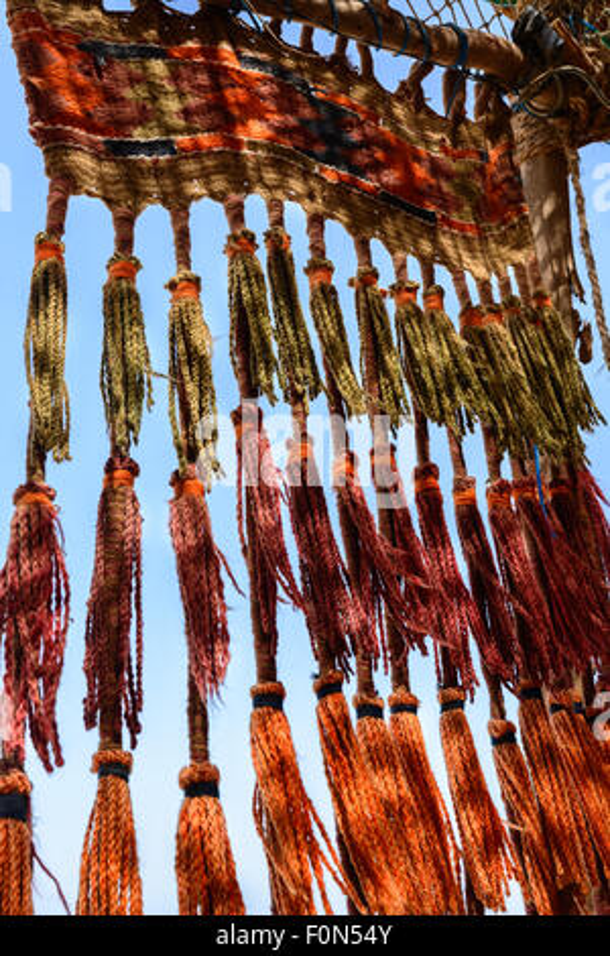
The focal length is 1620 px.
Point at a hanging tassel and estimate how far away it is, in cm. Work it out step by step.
Pixel: (116, 605)
Endpoints: (112, 739), (120, 458)
Apparent span = √((120 - 112)² + (739 - 458)²) = 281 px
Actual span ≈ 18.1 cm
Depth = focal length × actual span / apparent span = 1620 × 18.1 / 281 = 104.3 cm
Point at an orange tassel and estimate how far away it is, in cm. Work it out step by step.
Pixel: (474, 808)
Endpoints: (446, 690), (501, 910)
Apparent span = √((501 - 446)² + (910 - 690)²) = 227 px
Actual span ≈ 15.7 cm
Depth = focal length × actual span / apparent span = 1620 × 15.7 / 227 = 112.0 cm
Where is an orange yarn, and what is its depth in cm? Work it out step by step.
Pixel: (287, 812)
Endpoints: (259, 684), (312, 914)
Apparent span = √((312 - 259)² + (914 - 684)²) = 236 px
Actual span ≈ 14.8 cm
Depth = focal length × actual span / apparent span = 1620 × 14.8 / 236 = 101.6 cm
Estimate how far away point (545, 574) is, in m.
1.262
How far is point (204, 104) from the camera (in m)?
1.227
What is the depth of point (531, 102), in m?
1.398
